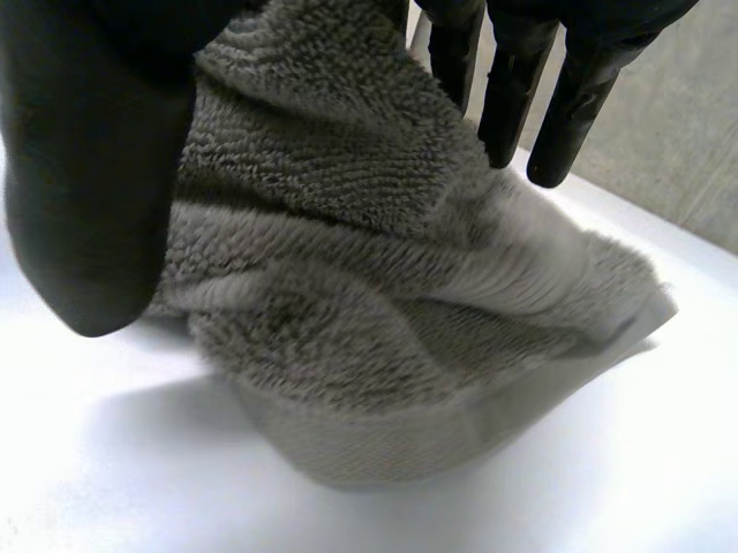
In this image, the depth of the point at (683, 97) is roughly 0.538 m.
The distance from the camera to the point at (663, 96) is 0.554 m.
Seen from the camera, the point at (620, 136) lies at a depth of 0.596 m.
